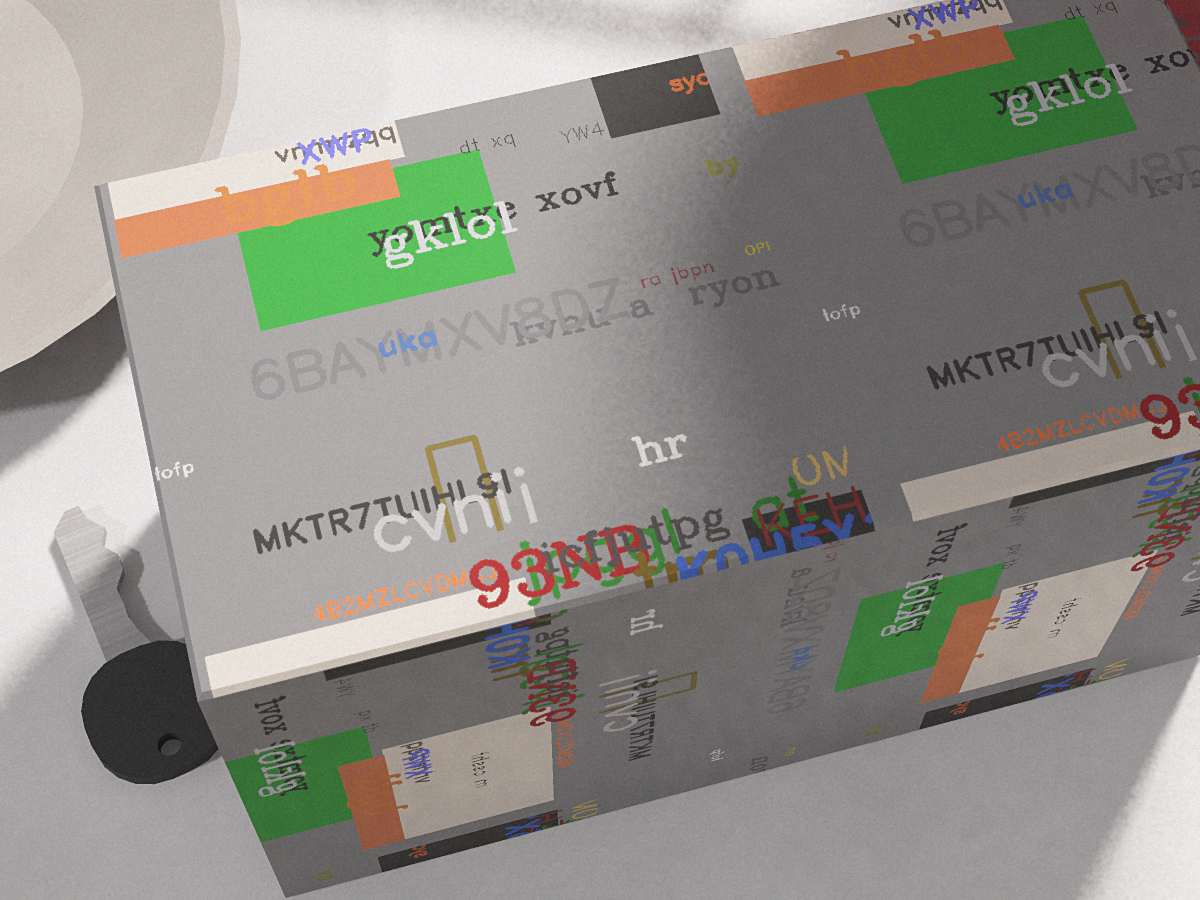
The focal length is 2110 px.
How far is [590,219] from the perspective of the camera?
0.298 metres

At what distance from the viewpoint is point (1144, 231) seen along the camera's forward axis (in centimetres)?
29.7

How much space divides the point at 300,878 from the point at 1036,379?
0.141 m

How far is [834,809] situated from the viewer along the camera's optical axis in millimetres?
351

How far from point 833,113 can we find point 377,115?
5.35 inches

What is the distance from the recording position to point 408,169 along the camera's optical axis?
30.1cm

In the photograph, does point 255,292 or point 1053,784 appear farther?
point 1053,784

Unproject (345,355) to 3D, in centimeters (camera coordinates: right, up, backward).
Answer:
(-3.5, 1.3, -28.7)

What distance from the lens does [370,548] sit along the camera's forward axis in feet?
0.898

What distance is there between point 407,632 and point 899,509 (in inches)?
2.60

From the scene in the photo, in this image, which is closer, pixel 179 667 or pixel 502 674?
pixel 502 674

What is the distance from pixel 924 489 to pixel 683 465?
1.25 inches

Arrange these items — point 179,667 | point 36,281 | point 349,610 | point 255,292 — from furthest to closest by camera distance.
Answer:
point 36,281 > point 179,667 > point 255,292 > point 349,610

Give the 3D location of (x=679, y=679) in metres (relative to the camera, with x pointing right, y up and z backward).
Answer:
(0.011, -0.033, -0.305)

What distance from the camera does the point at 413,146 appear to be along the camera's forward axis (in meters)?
0.303

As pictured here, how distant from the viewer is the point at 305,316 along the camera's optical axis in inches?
11.42

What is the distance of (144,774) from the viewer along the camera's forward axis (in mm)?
350
